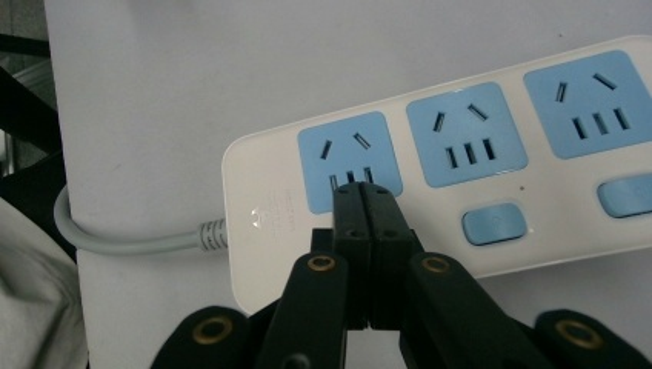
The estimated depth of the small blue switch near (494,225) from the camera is 10.7 cm.
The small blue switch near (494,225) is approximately 1.2 cm in width.
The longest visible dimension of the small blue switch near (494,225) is 1.8 cm.
